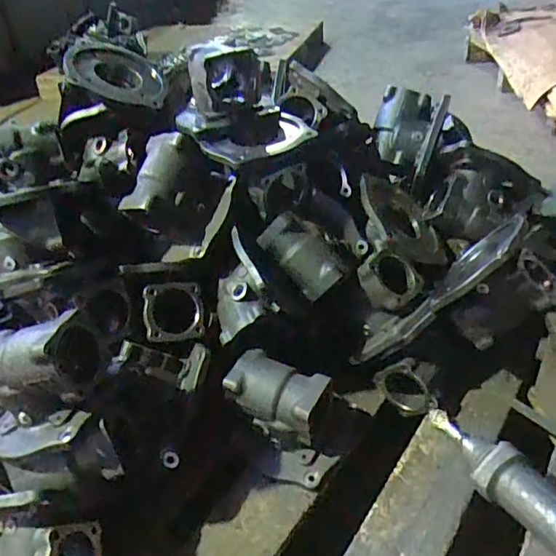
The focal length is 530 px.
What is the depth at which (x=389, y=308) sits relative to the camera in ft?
2.43

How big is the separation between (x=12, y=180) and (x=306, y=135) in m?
0.42

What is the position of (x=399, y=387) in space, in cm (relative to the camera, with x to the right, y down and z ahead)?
(18.0, 16.2, 77.7)

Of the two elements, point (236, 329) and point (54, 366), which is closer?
point (54, 366)

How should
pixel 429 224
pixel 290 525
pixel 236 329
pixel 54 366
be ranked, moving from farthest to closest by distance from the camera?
pixel 429 224
pixel 236 329
pixel 290 525
pixel 54 366

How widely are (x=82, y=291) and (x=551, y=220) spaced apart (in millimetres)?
708

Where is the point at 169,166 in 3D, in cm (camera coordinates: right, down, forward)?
(-15.3, -15.7, 74.2)

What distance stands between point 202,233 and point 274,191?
0.407 ft

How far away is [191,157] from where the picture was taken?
2.505 ft

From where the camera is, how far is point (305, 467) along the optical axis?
67.1 cm

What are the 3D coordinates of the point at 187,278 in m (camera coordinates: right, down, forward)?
(-0.129, 0.001, 0.750)

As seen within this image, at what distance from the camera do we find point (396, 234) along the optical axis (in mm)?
785

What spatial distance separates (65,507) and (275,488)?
0.811 ft

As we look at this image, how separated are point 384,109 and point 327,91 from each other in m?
0.10

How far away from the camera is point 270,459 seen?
0.68 metres

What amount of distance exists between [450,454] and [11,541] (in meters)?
0.52

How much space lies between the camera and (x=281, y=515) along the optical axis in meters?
0.64

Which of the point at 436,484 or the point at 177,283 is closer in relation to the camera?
the point at 436,484

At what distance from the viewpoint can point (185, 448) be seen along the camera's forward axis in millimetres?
668

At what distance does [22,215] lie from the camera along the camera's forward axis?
73.2 centimetres

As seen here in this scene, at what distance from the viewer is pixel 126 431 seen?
640 millimetres

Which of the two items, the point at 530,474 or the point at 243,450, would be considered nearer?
the point at 530,474

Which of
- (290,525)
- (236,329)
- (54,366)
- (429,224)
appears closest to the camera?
(54,366)
